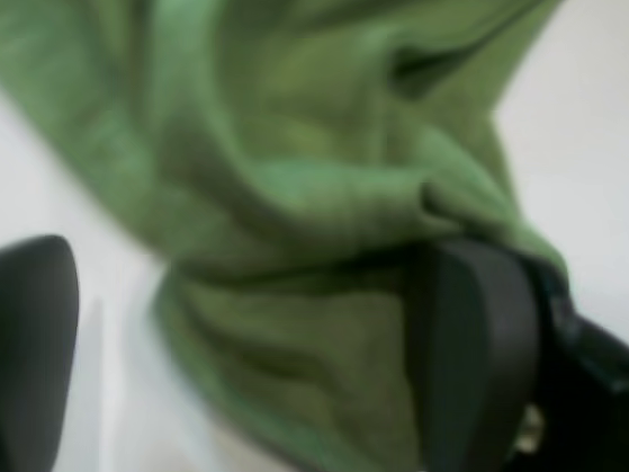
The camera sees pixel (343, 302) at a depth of 109 millimeters.
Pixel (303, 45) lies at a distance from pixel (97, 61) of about 40 millimeters.
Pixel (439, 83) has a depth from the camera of 120 millimeters.
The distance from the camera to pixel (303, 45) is 120 millimeters.
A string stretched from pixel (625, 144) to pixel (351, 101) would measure 56 millimeters.
